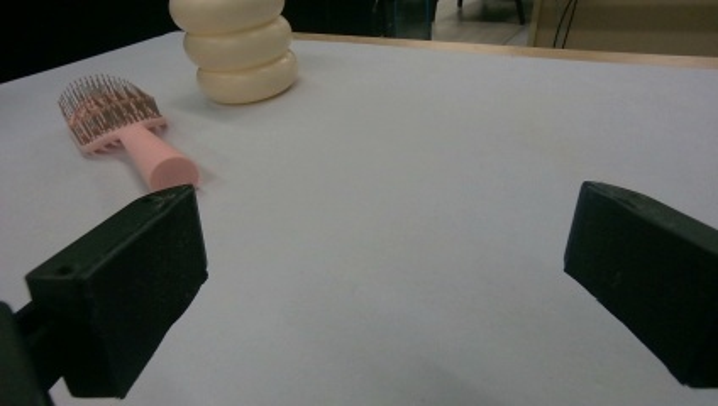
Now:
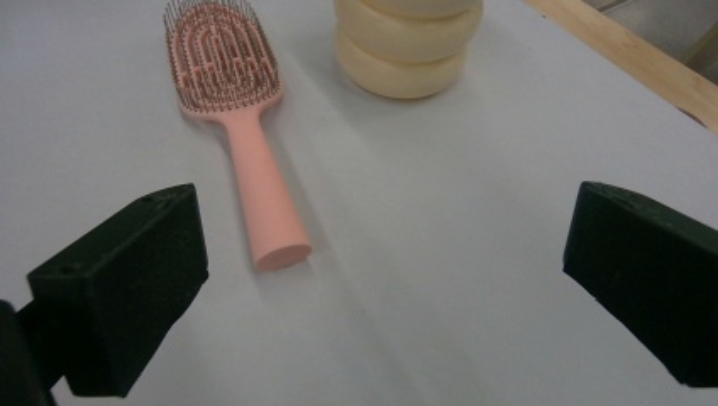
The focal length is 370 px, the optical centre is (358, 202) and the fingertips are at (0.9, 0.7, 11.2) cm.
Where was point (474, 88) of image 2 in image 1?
[315, 83]
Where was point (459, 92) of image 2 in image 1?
[304, 86]
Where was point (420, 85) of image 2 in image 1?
[268, 82]
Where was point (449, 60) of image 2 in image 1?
[282, 58]
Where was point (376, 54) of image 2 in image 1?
[226, 70]
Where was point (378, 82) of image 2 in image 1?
[237, 90]
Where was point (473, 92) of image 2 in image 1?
[315, 84]
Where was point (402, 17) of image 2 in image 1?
[232, 32]
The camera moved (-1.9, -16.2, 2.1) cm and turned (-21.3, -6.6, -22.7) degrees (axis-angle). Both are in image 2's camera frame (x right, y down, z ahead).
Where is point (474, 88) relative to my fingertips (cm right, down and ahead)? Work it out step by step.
In image 1: (315, 83)
Lens distortion: small
With the camera's turn undone = (315, 83) rotated by (21.3, 6.6, 22.7) degrees = (444, -96)
Parallax in y = -96 − 88 = -184 px
Pixels from centre = -96 − 202 = -298 px
Depth = (focal length × move down − pixels from centre × move ahead) / parallax = (370 × (-16.2) − (-298) × 2.1) / (-184) = (-5994 − (-625.8)) / (-184) = -5368.2 / (-184) = 29.2 cm
Right of the camera = (x − centre x) × depth / focal length = (474 − 358) × 29.2 / 370 = 9.2 cm
Down from the camera = (y − centre y) × depth / focal length = (88 − 202) × 29.2 / 370 = -9.0 cm
Offset = (right, down, depth) − fingertips = (9.2, -9.0, 29.2) − (0.9, 0.7, 11.2) = (8.3, -9.7, 18.0) cm
Would the fingertips close on that exact spot? no
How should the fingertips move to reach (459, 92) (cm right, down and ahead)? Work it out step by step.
In image 1: (304, 86)
Lens distortion: small
With the camera's turn undone = (304, 86) rotated by (21.3, 6.6, 22.7) degrees = (430, -97)
Parallax in y = -97 − 92 = -189 px
Pixels from centre = -97 − 202 = -299 px
Depth = (focal length × move down − pixels from centre × move ahead) / parallax = (370 × (-16.2) − (-299) × 2.1) / (-189) = (-5994 − (-627.9)) / (-189) = -5366.1 / (-189) = 28.4 cm
Right of the camera = (x − centre x) × depth / focal length = (459 − 358) × 28.4 / 370 = 7.8 cm
Down from the camera = (y − centre y) × depth / focal length = (92 − 202) × 28.4 / 370 = -8.4 cm
Offset = (right, down, depth) − fingertips = (7.8, -8.4, 28.4) − (0.9, 0.7, 11.2) = (6.9, -9.1, 17.2) cm
Would the fingertips close on that exact spot? no
